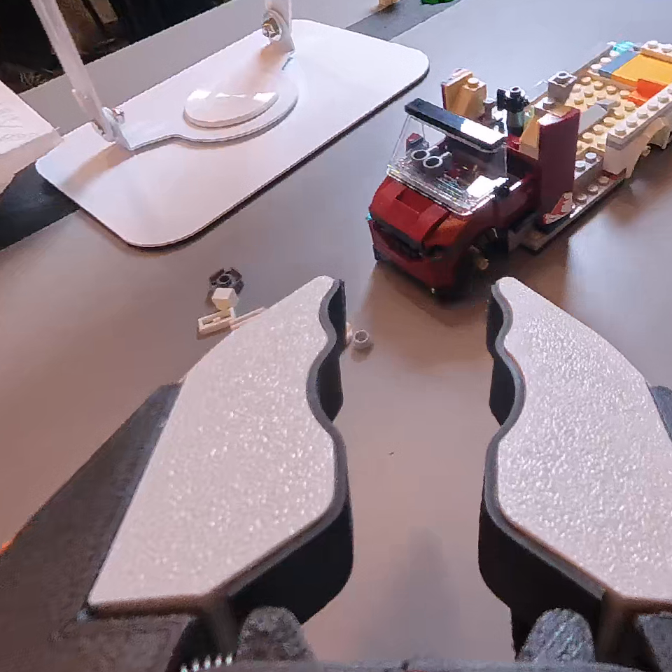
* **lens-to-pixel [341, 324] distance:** 0.130 meters.
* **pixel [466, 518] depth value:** 0.175 meters.
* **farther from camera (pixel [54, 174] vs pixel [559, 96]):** Pixel [54, 174].
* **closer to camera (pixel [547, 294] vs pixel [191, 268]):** Pixel [547, 294].
